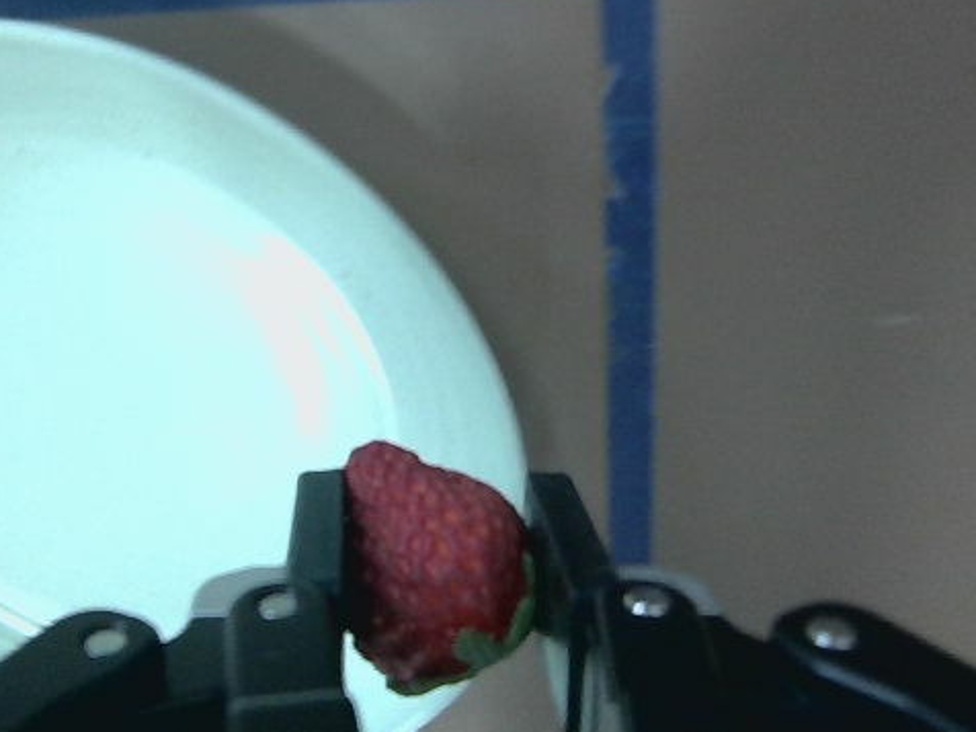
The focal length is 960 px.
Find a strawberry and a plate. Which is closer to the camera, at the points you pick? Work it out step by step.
Strawberry: pixel (437, 575), depth ≈ 13.3 cm
Plate: pixel (46, 308), depth ≈ 21.8 cm
Comparison: 13.3 < 21.8
Closer: strawberry
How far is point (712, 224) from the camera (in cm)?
18.6
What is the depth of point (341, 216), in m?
0.18
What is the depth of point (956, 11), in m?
0.16
